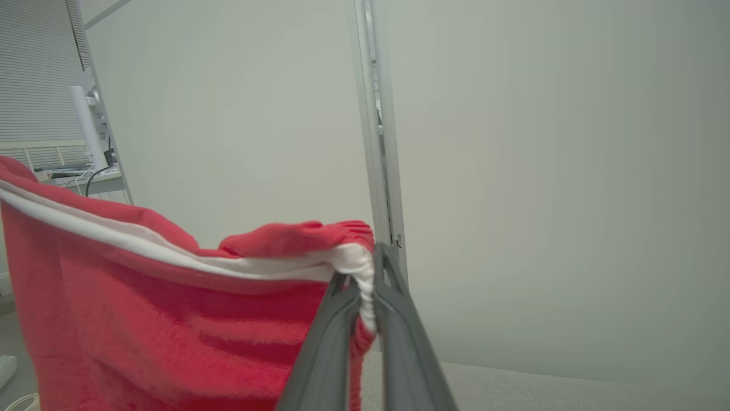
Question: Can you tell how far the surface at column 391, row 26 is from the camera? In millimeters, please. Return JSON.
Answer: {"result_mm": 600}

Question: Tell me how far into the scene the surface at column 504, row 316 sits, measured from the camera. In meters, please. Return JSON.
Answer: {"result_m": 0.640}

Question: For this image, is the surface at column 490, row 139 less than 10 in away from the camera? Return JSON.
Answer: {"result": false}

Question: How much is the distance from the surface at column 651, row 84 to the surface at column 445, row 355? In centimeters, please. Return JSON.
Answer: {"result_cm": 69.2}

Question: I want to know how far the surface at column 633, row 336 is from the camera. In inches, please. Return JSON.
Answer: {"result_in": 21.5}

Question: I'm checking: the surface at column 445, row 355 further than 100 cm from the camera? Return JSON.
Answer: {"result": false}

